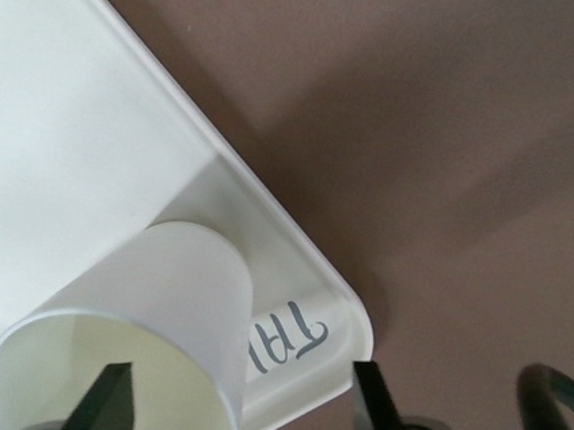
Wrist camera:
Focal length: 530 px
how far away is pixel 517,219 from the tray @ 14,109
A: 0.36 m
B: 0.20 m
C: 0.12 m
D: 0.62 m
B
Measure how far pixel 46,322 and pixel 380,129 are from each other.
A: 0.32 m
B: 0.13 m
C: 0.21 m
B
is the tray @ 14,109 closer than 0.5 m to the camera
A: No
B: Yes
B
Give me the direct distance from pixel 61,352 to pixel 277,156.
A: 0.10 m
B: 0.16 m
A
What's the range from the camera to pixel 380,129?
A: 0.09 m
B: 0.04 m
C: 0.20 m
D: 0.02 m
C
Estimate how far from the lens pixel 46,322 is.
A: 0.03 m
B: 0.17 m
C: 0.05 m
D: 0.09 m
B
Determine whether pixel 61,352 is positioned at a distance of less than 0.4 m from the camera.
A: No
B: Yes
B
